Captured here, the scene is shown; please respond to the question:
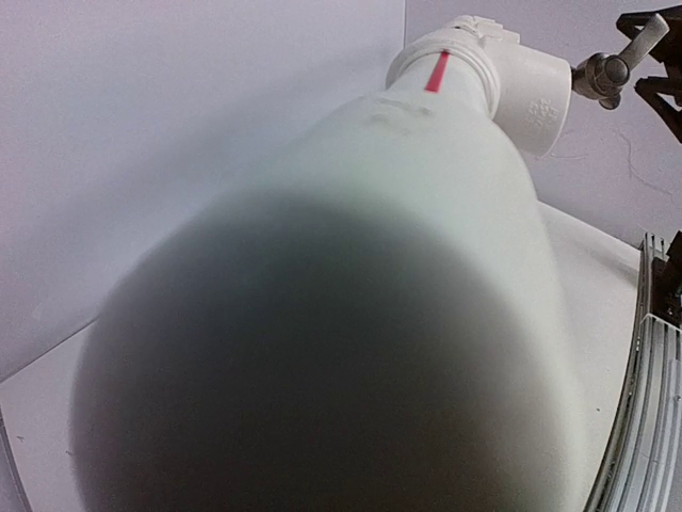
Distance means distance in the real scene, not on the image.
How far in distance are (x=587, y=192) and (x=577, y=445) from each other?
625mm

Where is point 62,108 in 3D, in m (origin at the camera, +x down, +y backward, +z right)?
(-0.187, -0.365, -0.356)

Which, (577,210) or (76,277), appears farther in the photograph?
(577,210)

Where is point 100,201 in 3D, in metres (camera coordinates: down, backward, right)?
(-0.073, -0.466, -0.344)

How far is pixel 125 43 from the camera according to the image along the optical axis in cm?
39.1

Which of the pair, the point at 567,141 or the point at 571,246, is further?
the point at 567,141

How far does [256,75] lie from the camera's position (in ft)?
1.918

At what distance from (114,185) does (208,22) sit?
29.0cm

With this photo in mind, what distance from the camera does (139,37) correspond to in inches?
15.84

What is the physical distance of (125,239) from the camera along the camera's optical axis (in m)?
0.523

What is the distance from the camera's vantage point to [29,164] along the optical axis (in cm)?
35.7

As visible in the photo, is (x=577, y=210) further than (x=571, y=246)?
Yes

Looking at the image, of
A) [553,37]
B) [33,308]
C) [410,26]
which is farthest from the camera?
[410,26]

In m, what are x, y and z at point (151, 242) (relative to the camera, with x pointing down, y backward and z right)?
(-0.012, -0.565, -0.303)

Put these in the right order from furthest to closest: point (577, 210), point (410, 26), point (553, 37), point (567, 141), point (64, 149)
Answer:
1. point (410, 26)
2. point (577, 210)
3. point (567, 141)
4. point (553, 37)
5. point (64, 149)

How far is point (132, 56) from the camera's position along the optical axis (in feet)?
1.341

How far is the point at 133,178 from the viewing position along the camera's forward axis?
49.6 centimetres

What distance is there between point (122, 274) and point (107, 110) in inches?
10.61

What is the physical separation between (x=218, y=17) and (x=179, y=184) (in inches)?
11.15

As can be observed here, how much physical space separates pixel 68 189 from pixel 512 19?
0.938 m

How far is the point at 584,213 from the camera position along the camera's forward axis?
0.747 meters

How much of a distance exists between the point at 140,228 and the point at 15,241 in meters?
0.209

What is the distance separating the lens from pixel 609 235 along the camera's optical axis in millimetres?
680
